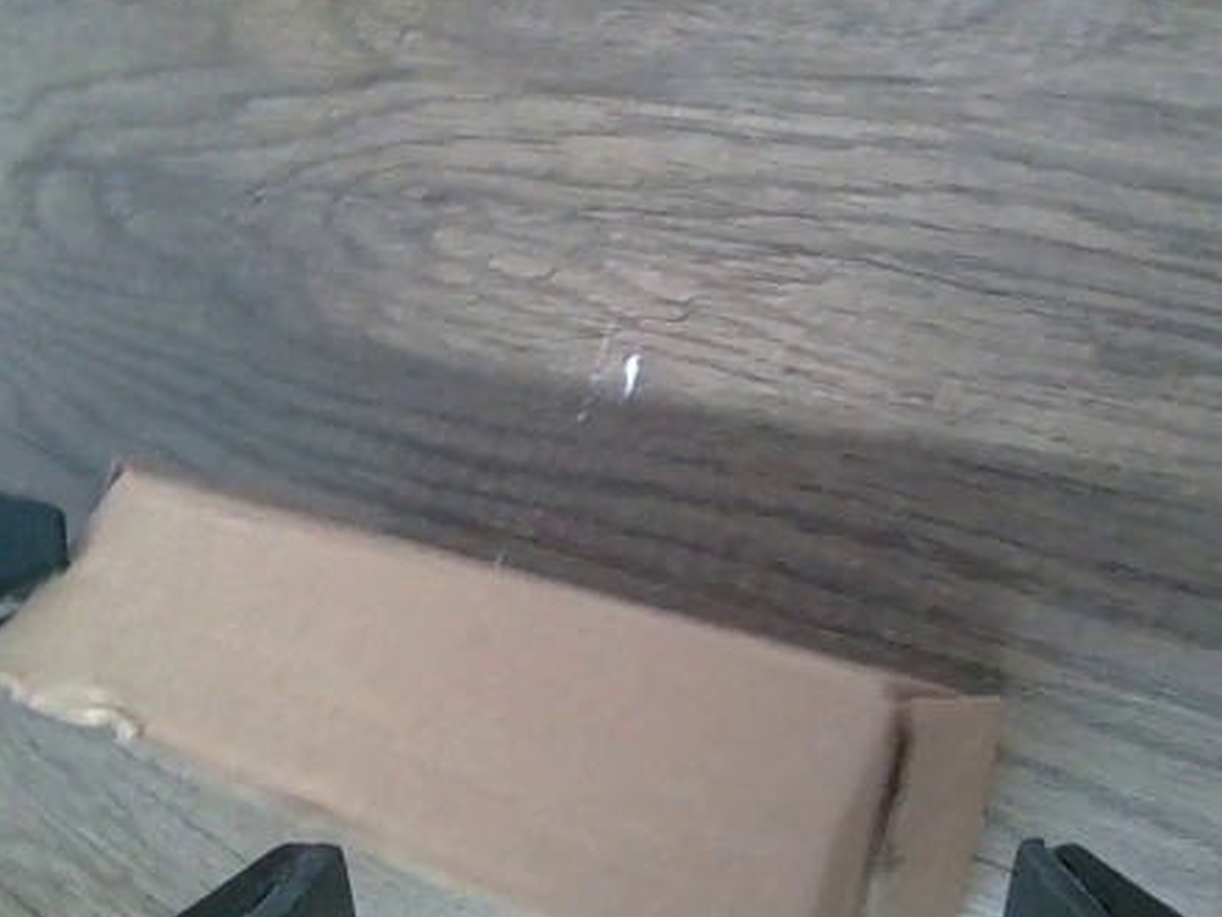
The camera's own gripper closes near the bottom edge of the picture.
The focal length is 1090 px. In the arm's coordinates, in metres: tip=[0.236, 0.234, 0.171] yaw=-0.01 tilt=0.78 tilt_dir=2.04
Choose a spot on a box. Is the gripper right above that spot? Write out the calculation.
Box: pixel (742, 810)
Spot straight below the gripper: (852, 863)
Gap right in the picture ≈ -0.014 m
Gap up in the picture ≈ 0.007 m
Picture right, in the arm's axes = (cos(yaw), sin(yaw)) = (cos(-0.01), sin(-0.01)) = (1.000, -0.010)
Picture up, in the arm's axes = (-sin(yaw), cos(yaw)) = (0.010, 1.000)
Move = gap right × picture right + gap up × picture up = -0.014 × (1.000, -0.010) + 0.007 × (0.010, 1.000) = (-0.014, 0.007) m
New position = tip + move = (0.236, 0.234) + (-0.014, 0.007) = (0.222, 0.241) m
Length of the move = √((-0.014)² + 0.007²) = 0.016 m
Lined up (within 0.02 m)? 0.016 < 0.02, so yes
